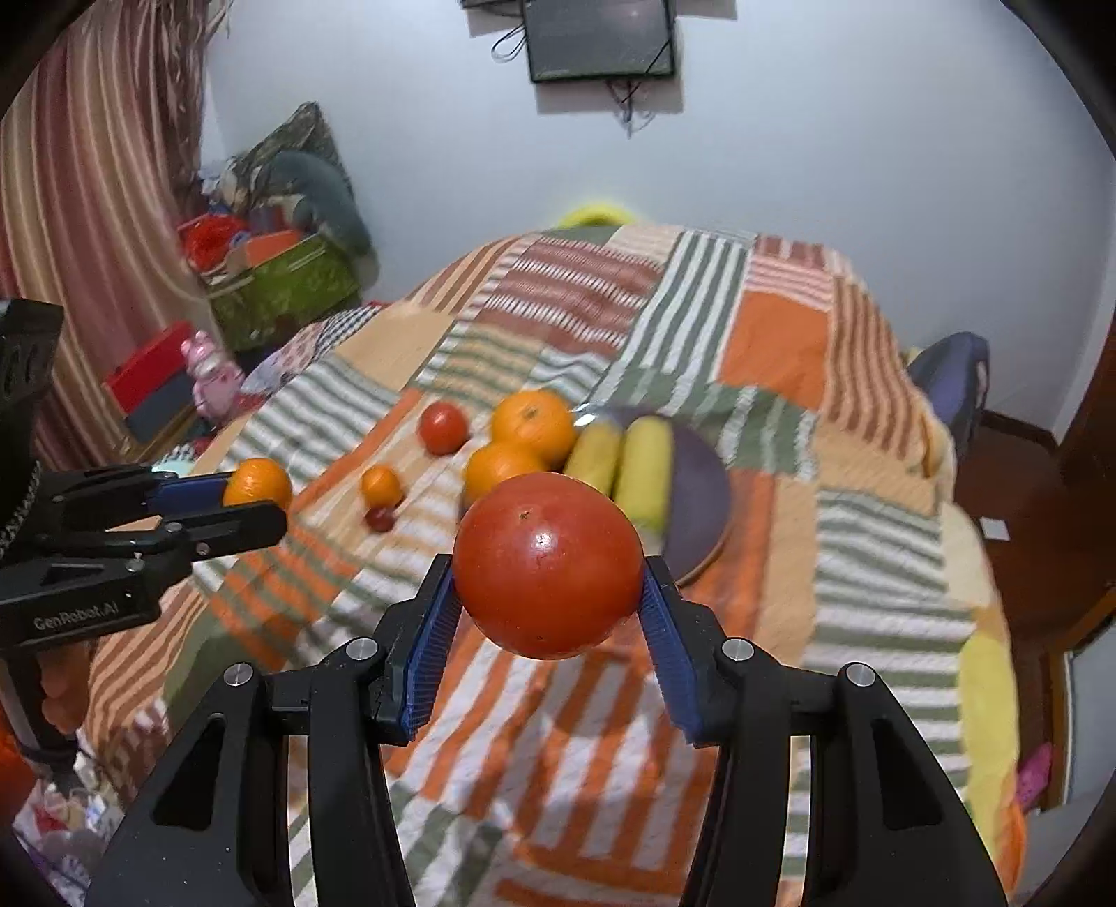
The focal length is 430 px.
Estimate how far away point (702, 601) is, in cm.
22.4
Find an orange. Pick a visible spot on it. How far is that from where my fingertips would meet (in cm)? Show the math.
Where the fingertips would meet: at (548, 580), depth ≈ 12.9 cm
Orange: at (532, 420), depth ≈ 30.8 cm
Forward = object depth - fingertip depth = 30.8 - 12.9 = 17.9 cm
Right of the fingertips ≈ -1.0 cm
Down from the fingertips ≈ -6.6 cm
Straight-line distance = sqrt(forward^2 + right^2 + down^2) = sqrt(17.9^2 + (-1.0)^2 + (-6.6)^2) = 19.1 cm
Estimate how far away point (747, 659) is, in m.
0.07
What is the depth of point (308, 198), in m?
1.14
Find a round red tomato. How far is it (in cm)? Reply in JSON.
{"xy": [548, 559], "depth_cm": 9.2}
